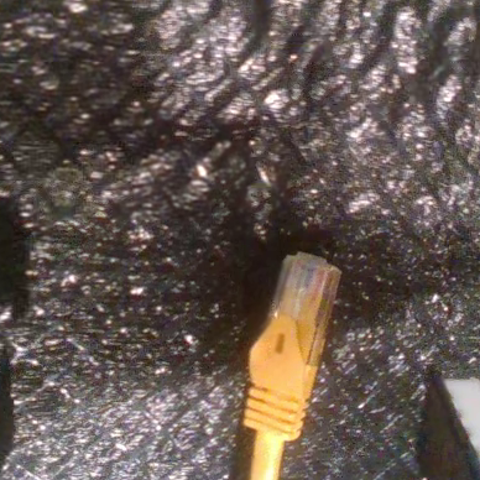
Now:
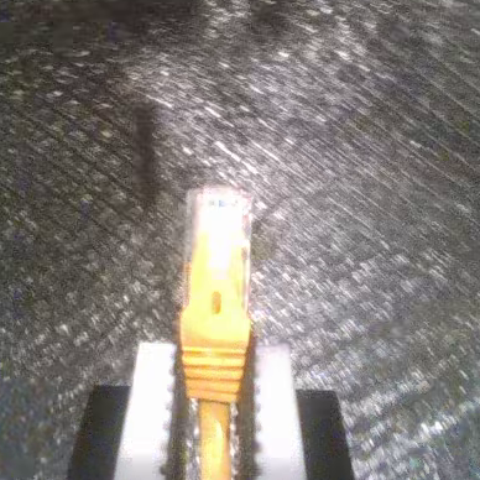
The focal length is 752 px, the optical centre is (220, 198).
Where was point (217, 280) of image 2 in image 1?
moved
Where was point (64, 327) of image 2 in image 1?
out of view
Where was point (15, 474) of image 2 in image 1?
out of view
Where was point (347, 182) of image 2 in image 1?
out of view
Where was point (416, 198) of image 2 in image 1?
out of view
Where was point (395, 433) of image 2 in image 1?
out of view
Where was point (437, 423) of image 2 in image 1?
out of view
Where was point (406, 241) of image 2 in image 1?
out of view
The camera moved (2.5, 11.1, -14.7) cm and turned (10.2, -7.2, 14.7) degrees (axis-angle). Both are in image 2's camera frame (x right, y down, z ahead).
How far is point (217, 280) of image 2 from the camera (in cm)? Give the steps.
Match in image 1: it moved, so can't triangulate
Estimated depth ≈ 12.8 cm
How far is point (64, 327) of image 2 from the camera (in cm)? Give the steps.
Match in image 1: out of view, so can't triangulate
Estimated depth ≈ 29.9 cm
